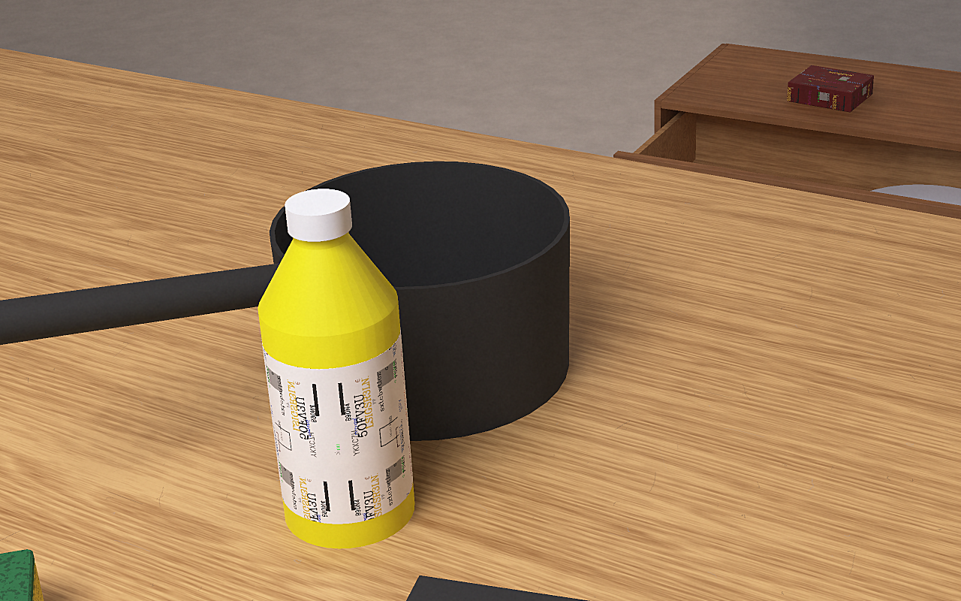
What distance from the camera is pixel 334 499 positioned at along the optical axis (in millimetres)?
756

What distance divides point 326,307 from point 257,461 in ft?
0.529

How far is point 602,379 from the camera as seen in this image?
2.958 feet

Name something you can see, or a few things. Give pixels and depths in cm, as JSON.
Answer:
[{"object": "bottle", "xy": [335, 382], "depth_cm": 72.5}]

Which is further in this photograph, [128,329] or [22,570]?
[128,329]

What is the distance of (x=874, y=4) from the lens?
4143 mm

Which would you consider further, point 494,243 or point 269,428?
point 494,243

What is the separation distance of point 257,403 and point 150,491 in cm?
9.6

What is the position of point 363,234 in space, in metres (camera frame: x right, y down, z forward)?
(-0.073, -0.041, 0.962)

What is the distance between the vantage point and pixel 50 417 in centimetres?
89.3

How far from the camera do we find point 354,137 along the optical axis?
1.252m

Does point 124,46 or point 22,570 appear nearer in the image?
point 22,570

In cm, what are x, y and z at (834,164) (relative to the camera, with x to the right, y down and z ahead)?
(45.5, -17.4, 199.9)

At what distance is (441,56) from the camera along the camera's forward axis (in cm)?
393.5

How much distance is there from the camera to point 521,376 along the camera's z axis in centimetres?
85.6

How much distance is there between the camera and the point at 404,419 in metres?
0.764

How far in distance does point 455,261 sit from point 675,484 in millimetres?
242

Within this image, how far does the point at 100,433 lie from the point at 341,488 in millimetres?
191
